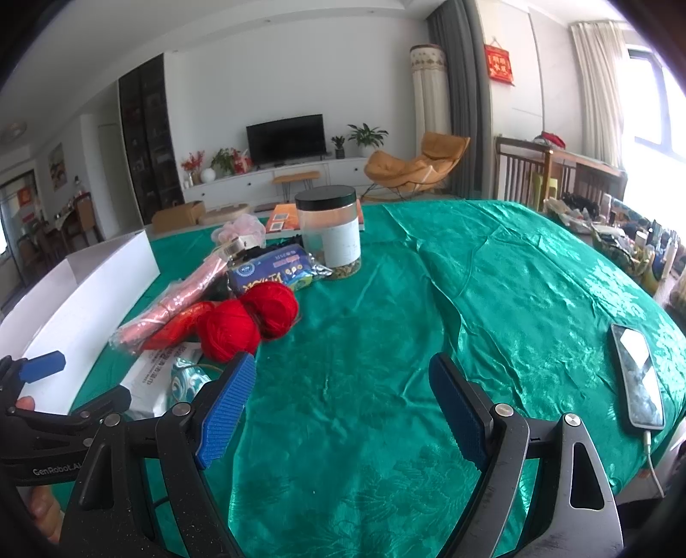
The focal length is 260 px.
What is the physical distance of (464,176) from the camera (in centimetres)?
225.9

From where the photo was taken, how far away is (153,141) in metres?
2.279

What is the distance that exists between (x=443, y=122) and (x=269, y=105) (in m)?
1.841

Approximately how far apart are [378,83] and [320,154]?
105.5cm

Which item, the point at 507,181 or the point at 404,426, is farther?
the point at 507,181

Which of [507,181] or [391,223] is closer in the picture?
[391,223]

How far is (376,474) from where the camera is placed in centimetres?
14.7

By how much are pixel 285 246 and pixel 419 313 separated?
0.206 m

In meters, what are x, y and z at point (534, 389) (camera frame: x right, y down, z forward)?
(0.176, 0.094, 0.177)

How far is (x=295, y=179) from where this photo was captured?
2452 millimetres

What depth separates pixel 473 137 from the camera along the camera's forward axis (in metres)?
1.974

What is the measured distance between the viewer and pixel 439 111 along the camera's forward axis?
2.118 meters

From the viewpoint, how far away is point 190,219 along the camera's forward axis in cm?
248.4

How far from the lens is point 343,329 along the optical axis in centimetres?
28.0

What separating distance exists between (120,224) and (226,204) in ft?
7.511

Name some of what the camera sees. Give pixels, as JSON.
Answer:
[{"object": "phone", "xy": [639, 373]}]

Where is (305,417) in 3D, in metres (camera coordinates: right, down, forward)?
(-0.027, 0.107, 0.194)

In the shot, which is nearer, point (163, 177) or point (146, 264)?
point (146, 264)
